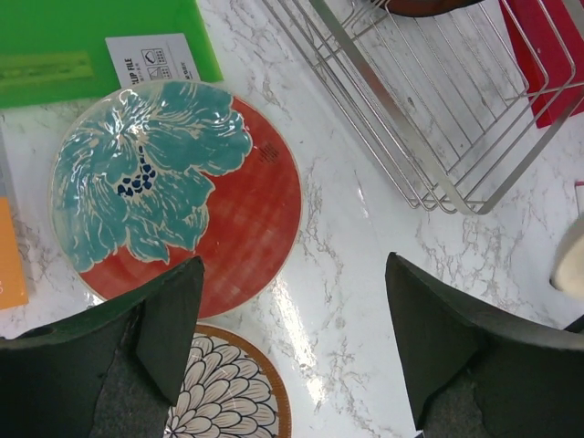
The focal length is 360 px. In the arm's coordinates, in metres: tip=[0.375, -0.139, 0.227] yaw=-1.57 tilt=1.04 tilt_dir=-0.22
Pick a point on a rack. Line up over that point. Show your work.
Rack: pixel (434, 93)
Where the gripper would land: (221, 265)
Offset right in the image ≈ 0.273 m
Offset up in the image ≈ 0.223 m
Image right, in the arm's axes = (cos(yaw), sin(yaw)) = (cos(-1.57), sin(-1.57)) = (0.001, -1.000)
Image up, in the arm's axes = (-sin(yaw), cos(yaw)) = (1.000, 0.001)
Move = offset right × image right + offset up × image up = 0.273 × (0.001, -1.000) + 0.223 × (1.000, 0.001) = (0.223, -0.273) m
New position = tip + move = (0.375, -0.139) + (0.223, -0.273) = (0.598, -0.412) m
Distance to move = √(0.223² + (-0.273)²) = 0.353 m
Already lined up (within 0.02 m)? 0.353 ≥ 0.02, so no
